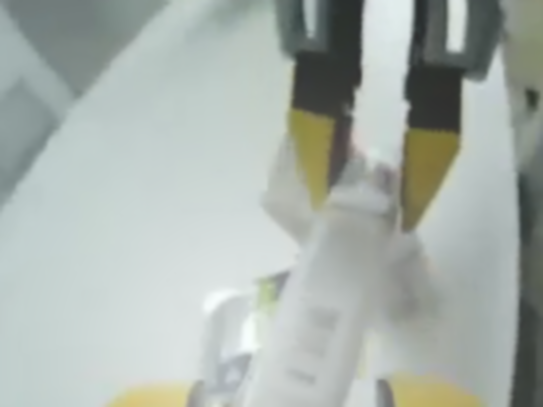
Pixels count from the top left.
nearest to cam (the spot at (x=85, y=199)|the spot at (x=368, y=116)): spot at (x=368, y=116)
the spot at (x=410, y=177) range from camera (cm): 15.1
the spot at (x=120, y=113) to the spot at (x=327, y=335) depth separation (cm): 79.9
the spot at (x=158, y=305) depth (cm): 45.8
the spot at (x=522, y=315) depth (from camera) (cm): 27.2
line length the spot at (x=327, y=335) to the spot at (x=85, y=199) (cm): 71.4
